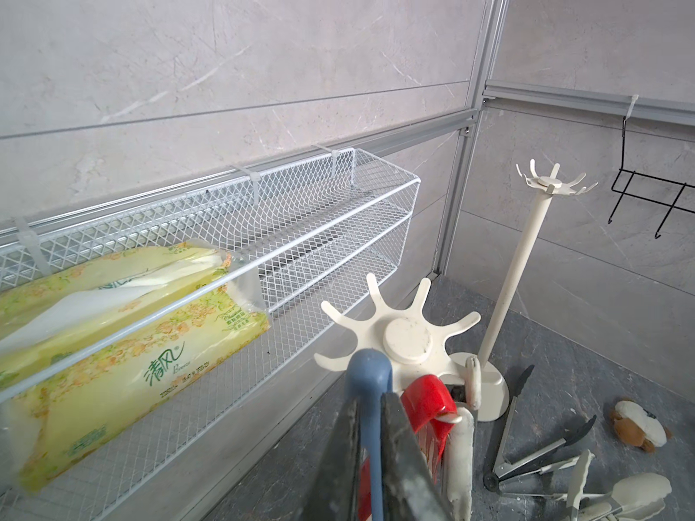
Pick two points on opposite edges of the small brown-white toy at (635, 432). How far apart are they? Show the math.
Actual size: about 6.7 cm
Edge pixels: (627, 444), (649, 413)
Apparent size = sqrt((649 - 627)^2 + (444 - 413)^2) = 38 px
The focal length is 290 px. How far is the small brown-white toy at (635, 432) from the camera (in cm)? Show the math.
Depth = focal length * actual size / apparent size = 290 * 6.7 / 38 = 51.1 cm
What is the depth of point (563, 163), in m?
0.614
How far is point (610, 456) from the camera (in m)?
0.497
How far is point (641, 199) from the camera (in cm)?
55.9
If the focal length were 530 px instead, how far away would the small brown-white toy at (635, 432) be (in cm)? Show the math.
Depth = focal length * actual size / apparent size = 530 * 6.7 / 38 = 93.4 cm
